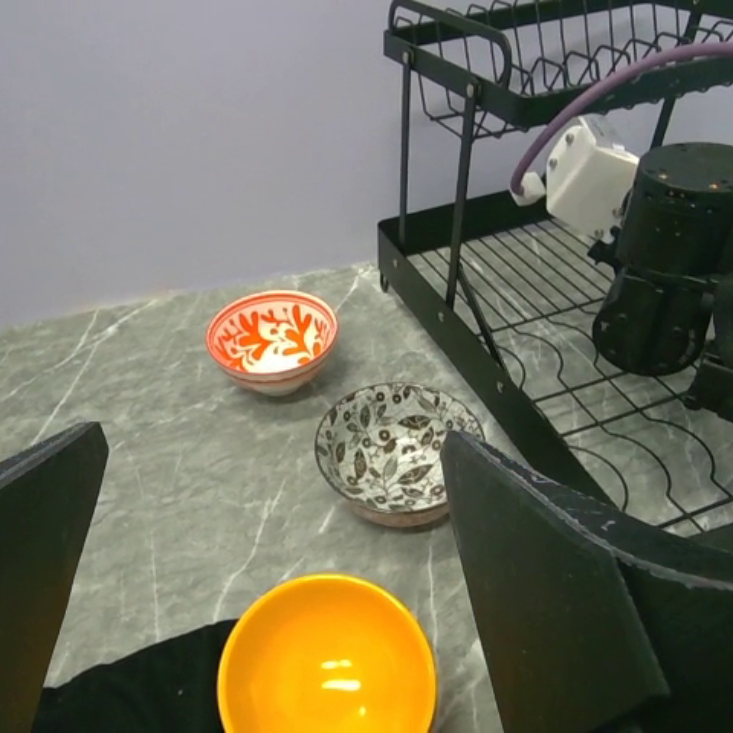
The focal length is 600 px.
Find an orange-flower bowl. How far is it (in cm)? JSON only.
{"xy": [272, 339], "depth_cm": 56.5}
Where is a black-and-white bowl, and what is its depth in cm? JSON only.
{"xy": [381, 439], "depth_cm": 46.7}
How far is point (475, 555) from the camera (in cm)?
12.3
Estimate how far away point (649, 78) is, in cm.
36.8
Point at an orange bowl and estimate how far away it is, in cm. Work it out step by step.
Pixel: (326, 655)
Edge pixels: (223, 653), (431, 653)
Apparent size = 431 - 223 = 208 px
True size ~ 10.9 cm
Depth = focal length * true size / apparent size = 600 * 10.9 / 208 = 31.4 cm
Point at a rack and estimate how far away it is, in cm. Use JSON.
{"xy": [497, 278], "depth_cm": 63.1}
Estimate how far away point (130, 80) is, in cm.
53.1
